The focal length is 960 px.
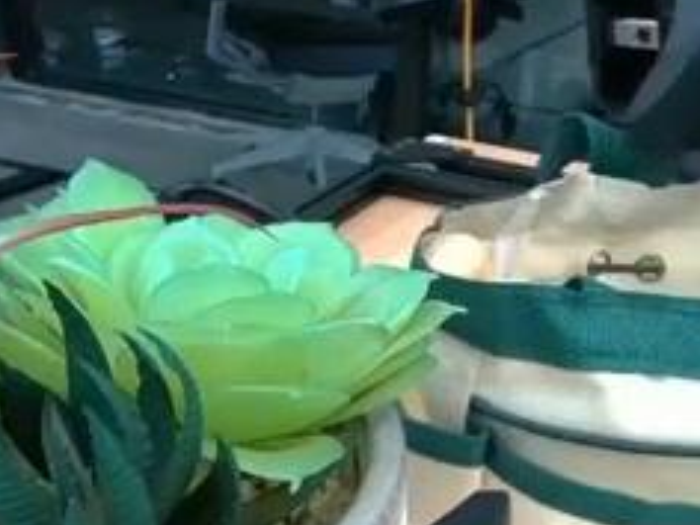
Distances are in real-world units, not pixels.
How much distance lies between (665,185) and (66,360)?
15.5 centimetres

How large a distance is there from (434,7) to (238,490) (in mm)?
2301

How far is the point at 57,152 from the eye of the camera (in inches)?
133.06

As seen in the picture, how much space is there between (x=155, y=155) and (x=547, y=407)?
319.6 centimetres

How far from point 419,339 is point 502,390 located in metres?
0.03

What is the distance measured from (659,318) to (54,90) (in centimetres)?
362.8

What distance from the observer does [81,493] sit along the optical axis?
0.494ft

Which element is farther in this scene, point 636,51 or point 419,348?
point 636,51

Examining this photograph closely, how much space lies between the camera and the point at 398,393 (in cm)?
19.6

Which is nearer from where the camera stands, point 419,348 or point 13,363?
point 13,363

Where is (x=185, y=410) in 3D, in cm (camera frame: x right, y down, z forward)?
(-2.5, 2.3, 15.6)

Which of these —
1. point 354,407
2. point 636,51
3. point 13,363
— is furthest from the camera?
point 636,51

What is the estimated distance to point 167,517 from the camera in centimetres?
16.2

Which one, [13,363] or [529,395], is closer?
[13,363]

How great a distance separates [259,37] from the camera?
9.521 ft

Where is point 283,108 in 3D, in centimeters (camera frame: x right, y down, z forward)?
(-19.9, -50.2, 336.0)

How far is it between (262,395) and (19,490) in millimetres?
39

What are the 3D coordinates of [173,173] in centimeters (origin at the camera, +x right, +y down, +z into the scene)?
(-52.7, -26.8, 321.7)

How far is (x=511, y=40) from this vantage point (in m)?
3.42

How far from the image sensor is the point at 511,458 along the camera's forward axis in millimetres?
212

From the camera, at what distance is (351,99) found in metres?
2.83

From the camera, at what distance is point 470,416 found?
0.21 metres

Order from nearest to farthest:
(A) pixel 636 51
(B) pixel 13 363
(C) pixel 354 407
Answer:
(B) pixel 13 363
(C) pixel 354 407
(A) pixel 636 51
